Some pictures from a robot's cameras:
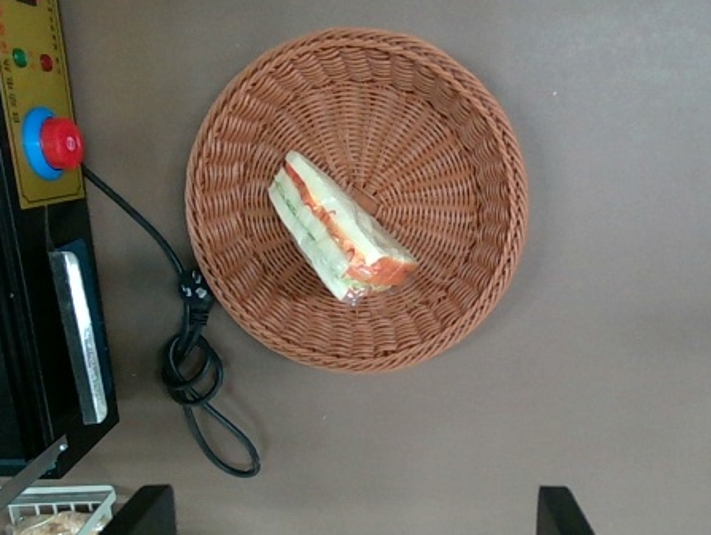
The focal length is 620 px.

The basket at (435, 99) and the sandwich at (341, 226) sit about 146 millimetres from each other.
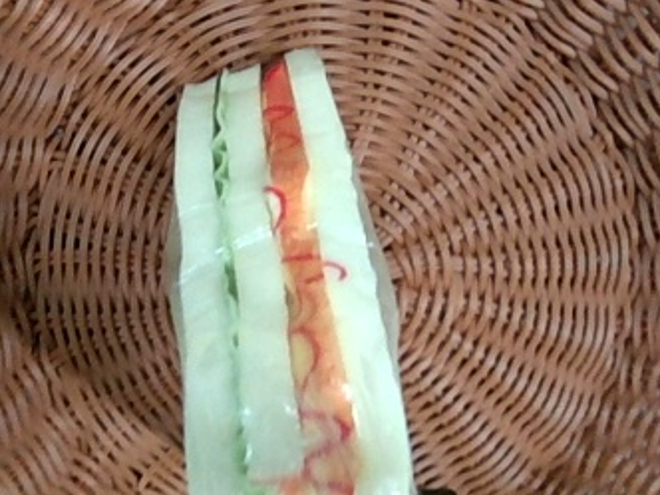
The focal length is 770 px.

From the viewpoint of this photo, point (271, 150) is 221 millimetres away.
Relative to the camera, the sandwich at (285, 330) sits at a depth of 185 millimetres.
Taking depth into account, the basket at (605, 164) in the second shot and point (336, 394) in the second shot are 154 millimetres apart.
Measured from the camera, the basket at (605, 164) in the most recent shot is 280 millimetres away.
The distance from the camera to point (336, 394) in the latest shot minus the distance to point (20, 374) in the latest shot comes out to -83 millimetres.
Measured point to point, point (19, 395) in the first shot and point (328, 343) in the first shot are 252 millimetres apart.
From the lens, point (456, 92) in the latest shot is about 270 millimetres away.
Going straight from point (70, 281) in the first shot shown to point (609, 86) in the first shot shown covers 487 millimetres.
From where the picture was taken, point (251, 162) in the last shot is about 220 millimetres away.
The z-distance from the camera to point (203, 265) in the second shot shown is 200 millimetres.
